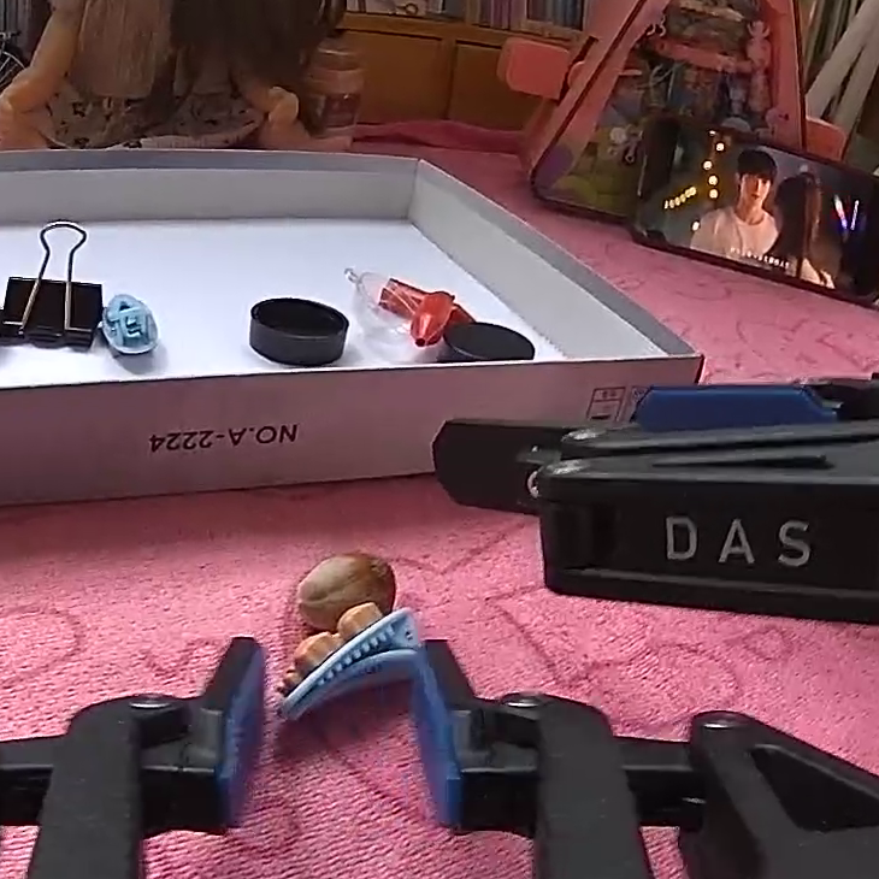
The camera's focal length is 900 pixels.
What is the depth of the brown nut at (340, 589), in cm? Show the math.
Actual span ≈ 2.1 cm
Edge pixels: (297, 603), (392, 574)
Span in pixels = sqrt((392 - 297)^2 + (603 - 574)^2) = 99 px
Distance from the camera = focal length * actual span / span in pixels = 900 * 2.1 / 99 = 19.1 cm
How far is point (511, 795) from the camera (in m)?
0.098
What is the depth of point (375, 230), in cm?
42.6
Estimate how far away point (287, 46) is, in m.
0.488
